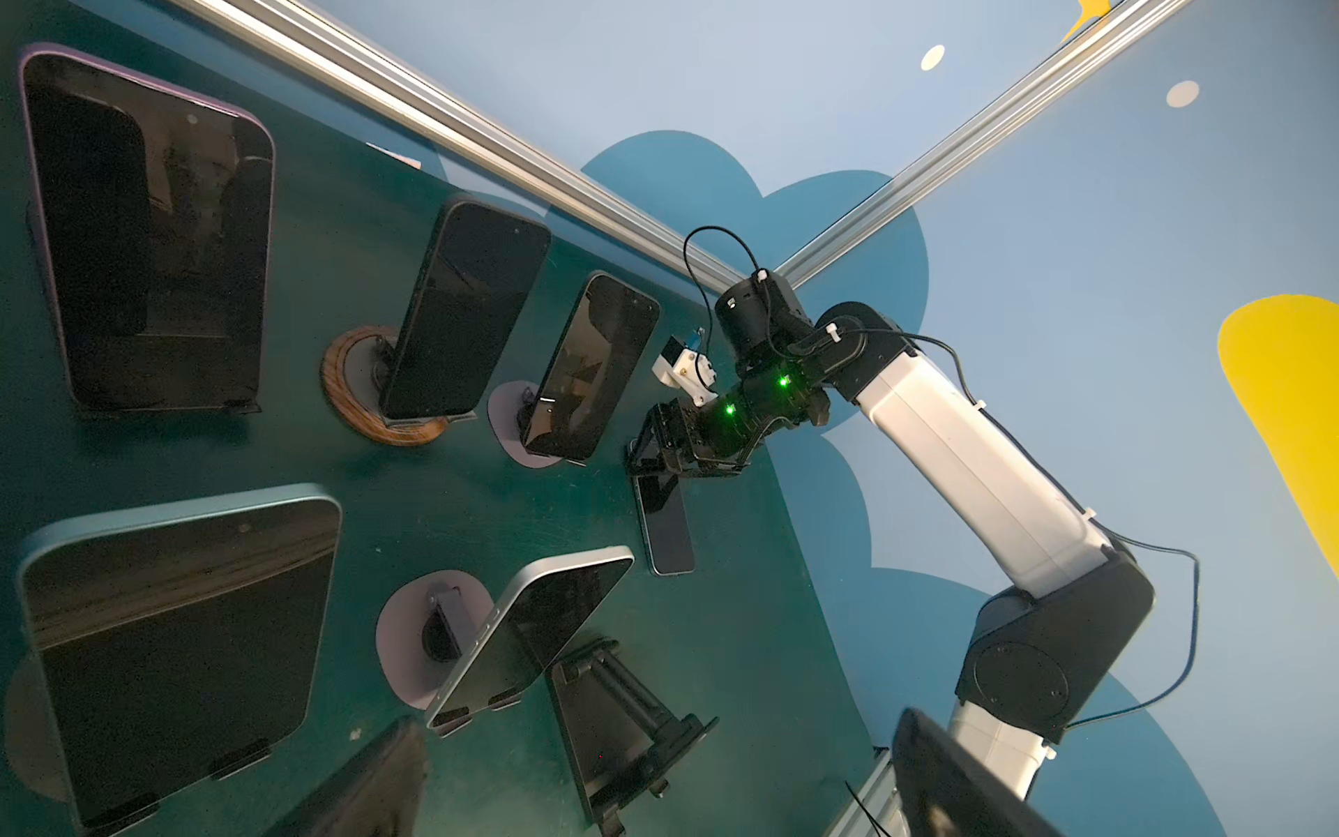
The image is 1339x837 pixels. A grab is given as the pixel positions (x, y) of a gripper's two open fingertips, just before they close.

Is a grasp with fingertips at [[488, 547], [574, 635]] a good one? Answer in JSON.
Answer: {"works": false, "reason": "slips"}

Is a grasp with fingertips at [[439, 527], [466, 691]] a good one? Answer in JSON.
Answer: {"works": false, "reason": "misses"}

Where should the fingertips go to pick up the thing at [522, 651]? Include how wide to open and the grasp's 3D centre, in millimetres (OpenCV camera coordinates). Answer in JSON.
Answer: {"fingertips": [[559, 521], [587, 648]], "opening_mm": 65, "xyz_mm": [-47, 60, 255]}

